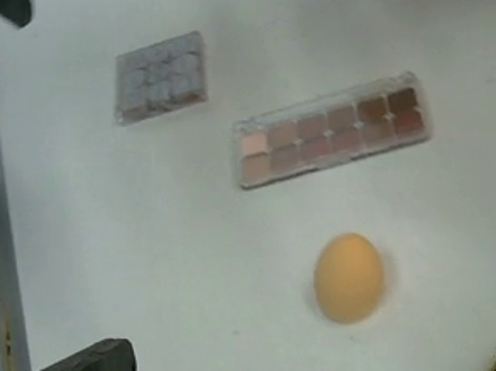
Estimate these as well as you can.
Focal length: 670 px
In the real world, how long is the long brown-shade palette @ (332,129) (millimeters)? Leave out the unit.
135
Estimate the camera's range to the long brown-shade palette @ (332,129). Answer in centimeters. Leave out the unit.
44.2
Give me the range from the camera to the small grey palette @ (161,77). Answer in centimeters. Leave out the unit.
50.4
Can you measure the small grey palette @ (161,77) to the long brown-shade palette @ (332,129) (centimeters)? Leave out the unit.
15.5
